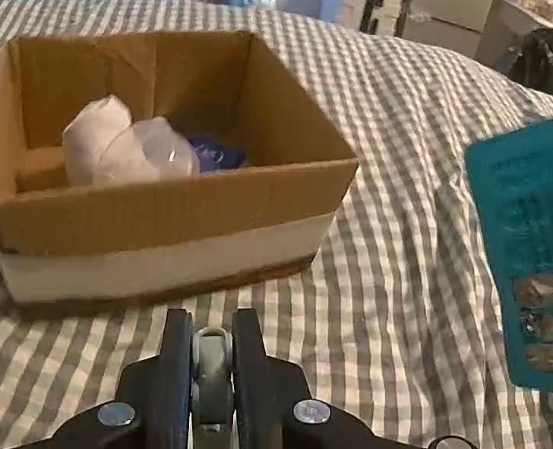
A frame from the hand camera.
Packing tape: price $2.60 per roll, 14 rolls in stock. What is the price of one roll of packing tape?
One roll of packing tape costs $2.60.
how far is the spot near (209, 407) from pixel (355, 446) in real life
4 cm
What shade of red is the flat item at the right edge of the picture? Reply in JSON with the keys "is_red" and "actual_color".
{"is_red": false, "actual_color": "teal"}
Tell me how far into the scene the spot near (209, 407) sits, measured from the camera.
10 cm
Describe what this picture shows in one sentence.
A black gripper points toward an open cardboard box holding a few white, clear and blue items on a checkered cloth, with a teal object at the right.
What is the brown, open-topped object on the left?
A cardboard box
